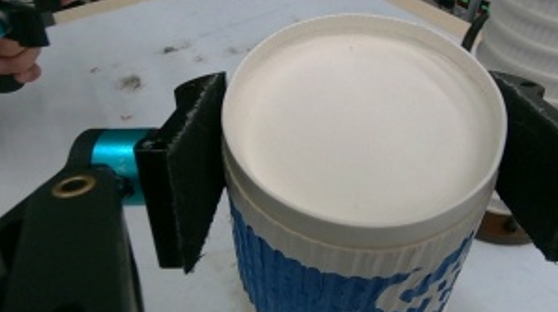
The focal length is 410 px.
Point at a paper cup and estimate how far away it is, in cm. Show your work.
Location: (366, 180)
Opposite edges: (227, 181), (495, 181)
Size in pixels = 495 - 227 = 268 px
Actual size ~ 5.2 cm
Distance = focal length * actual size / size in pixels = 410 * 5.2 / 268 = 8.0 cm
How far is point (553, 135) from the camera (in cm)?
7.6
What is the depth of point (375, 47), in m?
0.095
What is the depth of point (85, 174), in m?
0.068
